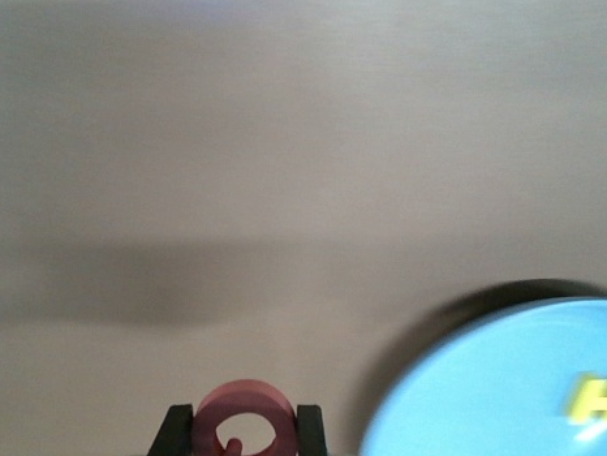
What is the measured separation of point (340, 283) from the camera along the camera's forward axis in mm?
248

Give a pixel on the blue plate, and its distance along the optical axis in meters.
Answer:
(509,452), 0.299 meters

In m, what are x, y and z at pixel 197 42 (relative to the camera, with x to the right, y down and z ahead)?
(-0.042, -0.073, 0.199)

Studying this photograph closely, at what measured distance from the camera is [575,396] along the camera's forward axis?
28.6 cm

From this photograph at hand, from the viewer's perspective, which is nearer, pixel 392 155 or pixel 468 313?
pixel 392 155

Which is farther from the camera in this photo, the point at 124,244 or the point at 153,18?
the point at 124,244

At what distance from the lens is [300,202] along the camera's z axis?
0.230 m

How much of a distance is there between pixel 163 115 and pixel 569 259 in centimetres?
20.7

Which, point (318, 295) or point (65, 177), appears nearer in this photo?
point (65, 177)

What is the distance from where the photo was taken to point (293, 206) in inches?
9.06

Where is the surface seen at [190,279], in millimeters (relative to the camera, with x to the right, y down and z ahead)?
(-54, 25, 238)

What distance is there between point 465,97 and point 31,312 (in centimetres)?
22.3

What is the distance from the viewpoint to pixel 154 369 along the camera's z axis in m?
0.255

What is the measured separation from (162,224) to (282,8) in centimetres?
10.5

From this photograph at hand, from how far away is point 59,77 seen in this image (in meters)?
0.198

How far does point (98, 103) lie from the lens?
20.3 cm

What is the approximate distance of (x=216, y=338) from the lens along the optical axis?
0.827ft

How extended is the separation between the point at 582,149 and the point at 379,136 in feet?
0.312
